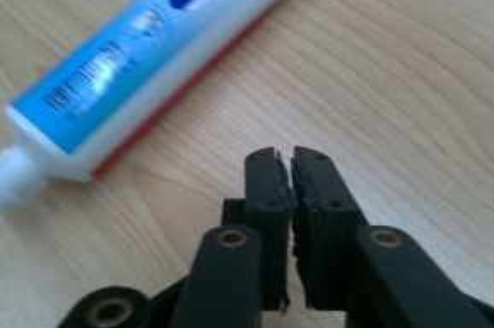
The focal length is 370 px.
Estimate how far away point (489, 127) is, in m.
0.15
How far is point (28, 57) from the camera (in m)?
0.17
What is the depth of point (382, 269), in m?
0.06
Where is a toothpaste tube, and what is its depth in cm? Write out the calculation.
Pixel: (91, 106)
Edges: (109, 22), (178, 95)
Span in the image = √((178 - 109)² + (95 - 22)²) = 100 px
True span ≈ 3.6 cm
Distance from the camera = focal length × true span / span in the image = 370 × 3.6 / 100 = 13.3 cm
